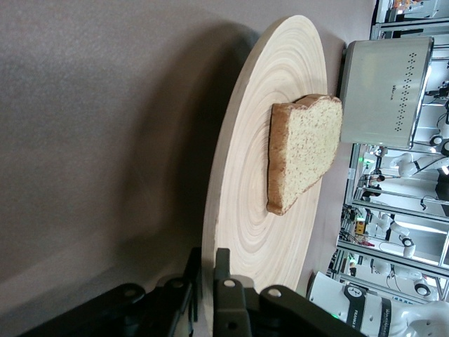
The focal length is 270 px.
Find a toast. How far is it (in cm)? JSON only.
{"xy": [302, 151], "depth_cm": 28.3}
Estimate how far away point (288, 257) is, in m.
0.339
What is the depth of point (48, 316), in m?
0.117
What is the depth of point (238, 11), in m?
0.212
